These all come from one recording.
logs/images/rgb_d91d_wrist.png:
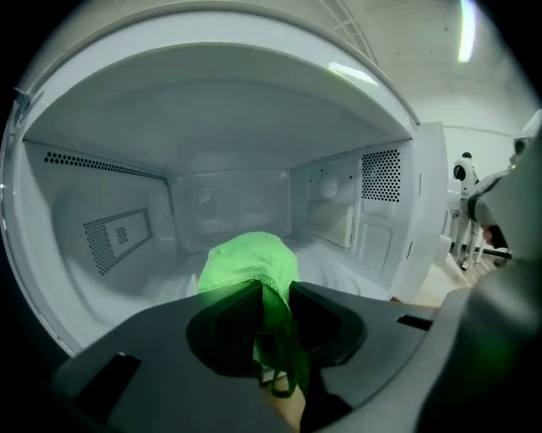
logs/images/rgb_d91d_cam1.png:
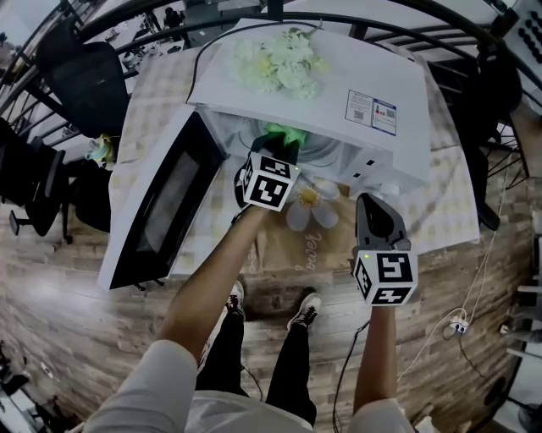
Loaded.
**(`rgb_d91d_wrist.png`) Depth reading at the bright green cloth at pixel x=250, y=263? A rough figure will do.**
Approximately 9cm.

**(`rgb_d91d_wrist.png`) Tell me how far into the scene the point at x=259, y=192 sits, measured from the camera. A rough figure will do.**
Approximately 30cm.

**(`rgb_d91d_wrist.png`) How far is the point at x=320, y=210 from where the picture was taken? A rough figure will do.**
Approximately 23cm.

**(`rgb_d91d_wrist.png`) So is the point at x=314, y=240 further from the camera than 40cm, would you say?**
Nope.

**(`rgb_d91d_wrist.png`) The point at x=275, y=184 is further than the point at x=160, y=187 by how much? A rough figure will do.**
Approximately 12cm.

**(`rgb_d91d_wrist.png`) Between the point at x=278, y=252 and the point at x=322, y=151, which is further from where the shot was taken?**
The point at x=322, y=151.

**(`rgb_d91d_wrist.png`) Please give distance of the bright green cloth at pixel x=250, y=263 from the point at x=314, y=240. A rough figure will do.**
Approximately 19cm.

